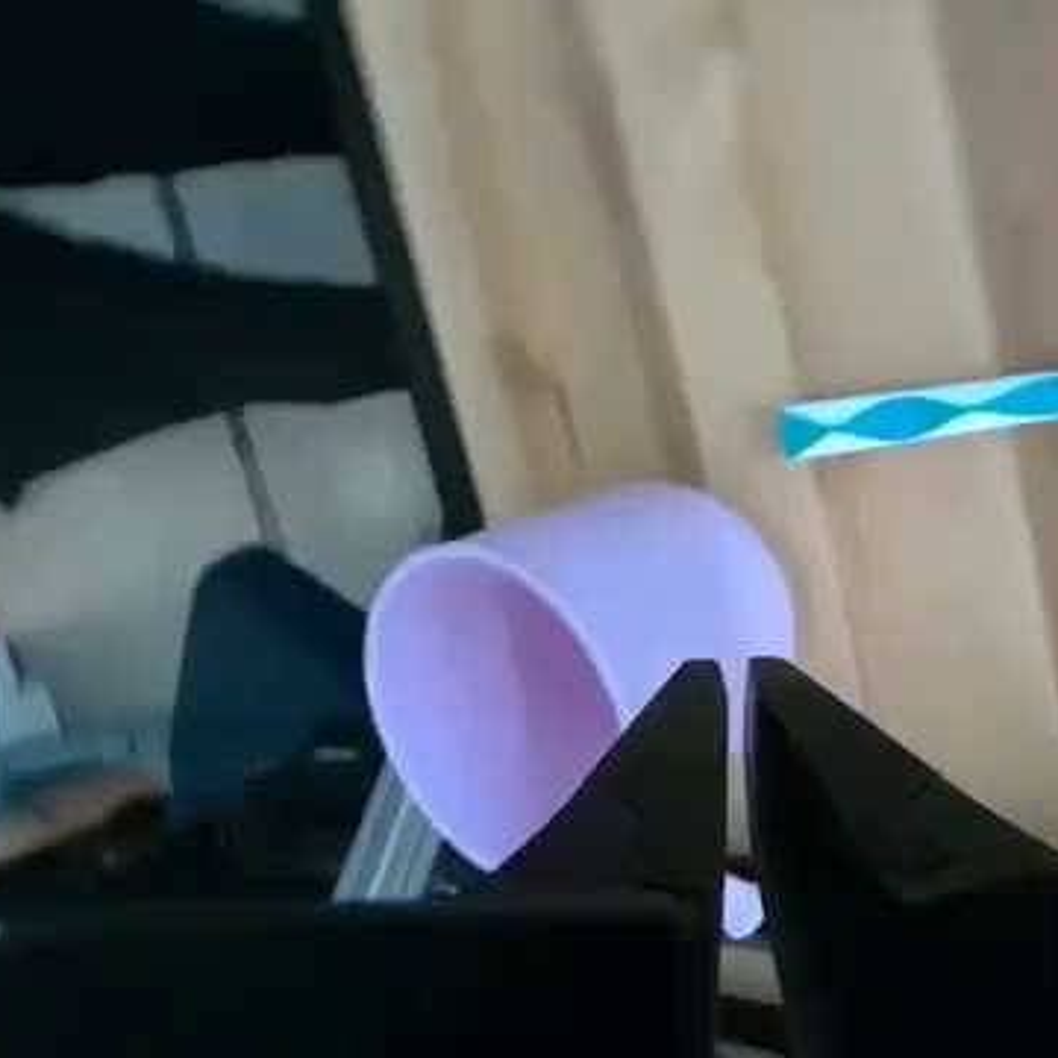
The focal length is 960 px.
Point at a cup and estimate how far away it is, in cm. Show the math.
Location: (559, 692)
Edges: (385, 745), (772, 553)
Apparent span = √((772 − 385)² + (745 − 553)²) = 432 px
Physical span ≈ 11.7 cm
Depth = focal length × physical span / apparent span = 960 × 11.7 / 432 = 26.0 cm
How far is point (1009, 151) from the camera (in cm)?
20.9
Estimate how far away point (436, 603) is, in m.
0.257
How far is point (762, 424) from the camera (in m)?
0.263
